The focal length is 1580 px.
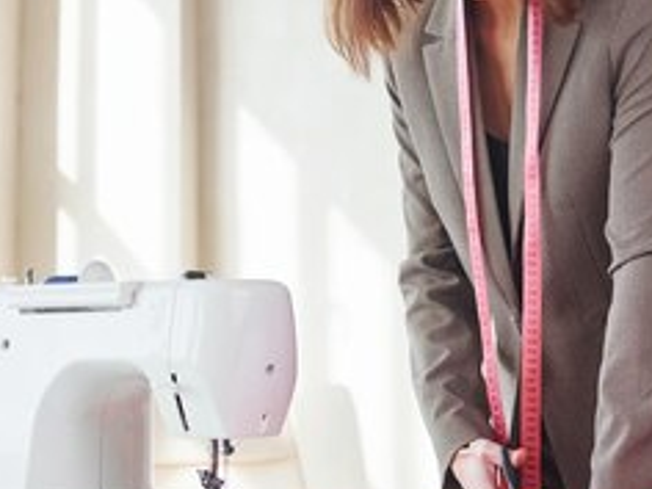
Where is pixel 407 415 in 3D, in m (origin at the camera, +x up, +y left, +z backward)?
(-0.45, -0.22, -4.21)

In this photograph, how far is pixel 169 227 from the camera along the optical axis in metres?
4.33

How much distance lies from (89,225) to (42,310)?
274cm

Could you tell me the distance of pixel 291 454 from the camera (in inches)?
160

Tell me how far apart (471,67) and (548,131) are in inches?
5.4

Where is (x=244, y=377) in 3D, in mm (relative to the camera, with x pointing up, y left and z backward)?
(-134, 82, -1614)

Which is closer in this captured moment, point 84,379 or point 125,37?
point 84,379

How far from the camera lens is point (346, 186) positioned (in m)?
4.30

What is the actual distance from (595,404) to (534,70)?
15.5 inches

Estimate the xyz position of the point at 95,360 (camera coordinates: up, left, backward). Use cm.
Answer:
(-12, 24, -168)

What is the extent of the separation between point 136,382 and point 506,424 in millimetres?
426

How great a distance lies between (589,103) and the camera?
5.61 feet

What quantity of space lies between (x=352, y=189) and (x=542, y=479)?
2504mm

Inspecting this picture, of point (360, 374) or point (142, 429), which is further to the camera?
point (360, 374)

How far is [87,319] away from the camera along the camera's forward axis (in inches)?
66.6

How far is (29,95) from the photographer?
14.9 feet

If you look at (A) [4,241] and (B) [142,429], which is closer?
(B) [142,429]

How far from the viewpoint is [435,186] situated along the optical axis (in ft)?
6.07

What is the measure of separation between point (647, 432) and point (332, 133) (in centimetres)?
282

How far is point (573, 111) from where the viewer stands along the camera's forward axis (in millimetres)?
1718

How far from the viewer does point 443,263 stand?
75.2 inches
